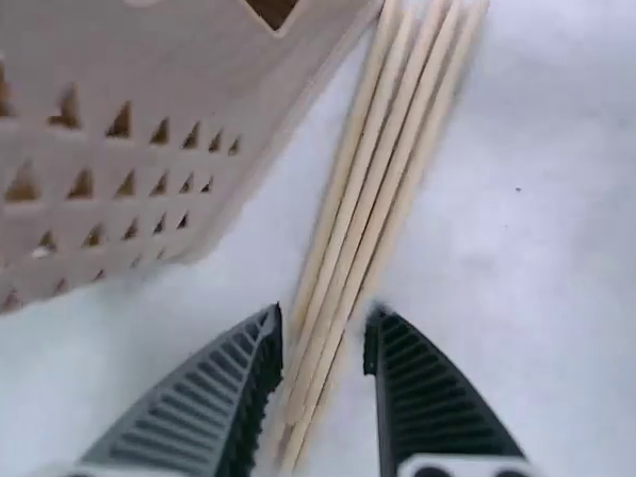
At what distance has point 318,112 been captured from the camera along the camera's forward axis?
192mm

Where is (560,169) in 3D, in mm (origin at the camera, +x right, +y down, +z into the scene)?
(87, -25, 174)

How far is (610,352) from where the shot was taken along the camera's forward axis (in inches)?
6.79

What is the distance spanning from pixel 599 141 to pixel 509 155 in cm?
3.0

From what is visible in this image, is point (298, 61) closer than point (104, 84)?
No

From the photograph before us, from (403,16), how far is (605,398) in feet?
0.514

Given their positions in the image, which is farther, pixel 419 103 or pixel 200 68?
pixel 419 103

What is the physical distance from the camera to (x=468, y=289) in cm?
18.2

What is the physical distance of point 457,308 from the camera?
0.184m

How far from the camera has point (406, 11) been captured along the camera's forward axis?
0.587 feet

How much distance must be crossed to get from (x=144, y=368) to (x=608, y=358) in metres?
0.187

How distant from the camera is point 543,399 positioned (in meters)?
0.179

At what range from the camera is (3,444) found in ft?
0.775

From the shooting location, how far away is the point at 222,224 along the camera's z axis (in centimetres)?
20.1

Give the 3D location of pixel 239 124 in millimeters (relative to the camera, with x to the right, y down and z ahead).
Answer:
(-26, -37, 156)

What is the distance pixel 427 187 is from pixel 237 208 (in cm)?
7.8

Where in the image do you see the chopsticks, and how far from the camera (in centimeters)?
(386, 183), 18.5 centimeters

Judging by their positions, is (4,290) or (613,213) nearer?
(4,290)

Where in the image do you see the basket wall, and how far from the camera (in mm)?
[131, 140], 113 mm
